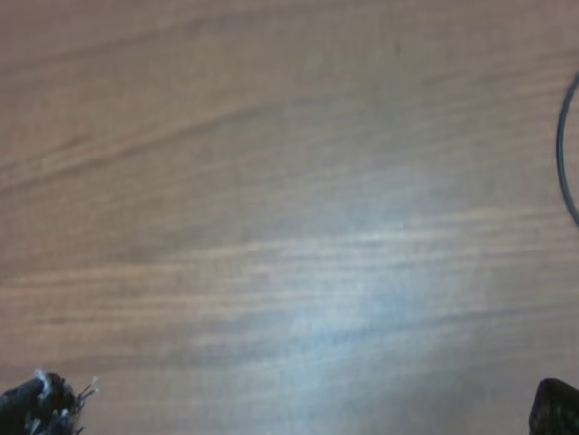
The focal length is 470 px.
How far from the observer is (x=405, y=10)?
395 millimetres

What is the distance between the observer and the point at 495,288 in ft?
1.050

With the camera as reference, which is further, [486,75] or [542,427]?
[486,75]

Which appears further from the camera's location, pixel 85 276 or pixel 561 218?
pixel 85 276

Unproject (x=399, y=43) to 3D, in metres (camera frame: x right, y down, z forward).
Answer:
(0.092, -0.145, 0.387)

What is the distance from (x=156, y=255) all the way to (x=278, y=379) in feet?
0.455

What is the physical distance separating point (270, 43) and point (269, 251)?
185 mm

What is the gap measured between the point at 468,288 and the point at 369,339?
7.9cm

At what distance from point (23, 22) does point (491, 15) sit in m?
0.441

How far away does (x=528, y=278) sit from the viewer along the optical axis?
31.8cm

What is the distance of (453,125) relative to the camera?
1.177 ft

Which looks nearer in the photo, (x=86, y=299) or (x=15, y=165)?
(x=86, y=299)

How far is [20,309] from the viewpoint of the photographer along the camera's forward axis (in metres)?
0.387

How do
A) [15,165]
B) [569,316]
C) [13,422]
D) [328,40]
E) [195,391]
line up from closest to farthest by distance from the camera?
[13,422] < [569,316] < [195,391] < [328,40] < [15,165]

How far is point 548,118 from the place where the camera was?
0.346 meters

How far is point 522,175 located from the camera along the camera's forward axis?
33.8cm

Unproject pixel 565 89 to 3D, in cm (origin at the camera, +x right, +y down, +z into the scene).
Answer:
(21.3, -9.9, 34.9)

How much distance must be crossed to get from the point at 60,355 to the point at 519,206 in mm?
370

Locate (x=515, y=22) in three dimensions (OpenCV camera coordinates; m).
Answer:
(0.184, -0.159, 0.372)

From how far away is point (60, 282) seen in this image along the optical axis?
0.386 metres

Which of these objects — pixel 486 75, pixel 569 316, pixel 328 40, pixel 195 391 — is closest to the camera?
pixel 569 316

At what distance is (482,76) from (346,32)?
0.119 metres

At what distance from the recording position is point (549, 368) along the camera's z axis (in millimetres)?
299
